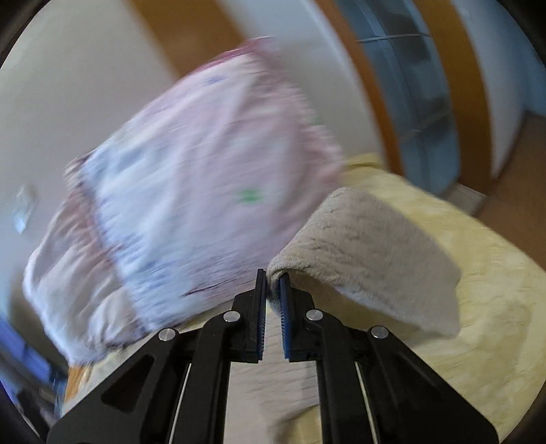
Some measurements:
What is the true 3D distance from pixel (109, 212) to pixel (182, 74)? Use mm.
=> My estimate is 288 mm.
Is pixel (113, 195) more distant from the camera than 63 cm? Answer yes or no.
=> No.
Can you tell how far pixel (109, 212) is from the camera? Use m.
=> About 0.285 m.
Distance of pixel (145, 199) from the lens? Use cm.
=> The camera is 26.1 cm from pixel (145, 199).
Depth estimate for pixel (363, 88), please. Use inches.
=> It's about 14.8 in away.
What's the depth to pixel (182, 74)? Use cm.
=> About 30.0 cm from the camera.
